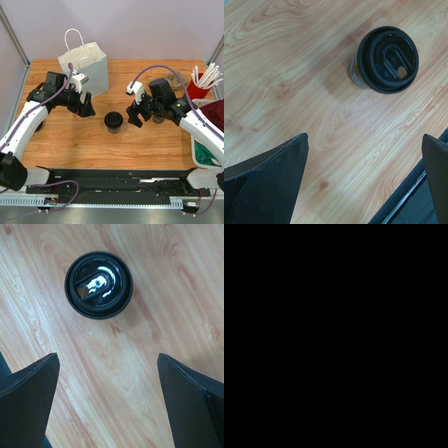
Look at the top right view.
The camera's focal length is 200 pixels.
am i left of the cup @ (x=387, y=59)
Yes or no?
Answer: yes
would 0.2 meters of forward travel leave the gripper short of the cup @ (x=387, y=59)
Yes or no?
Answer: no
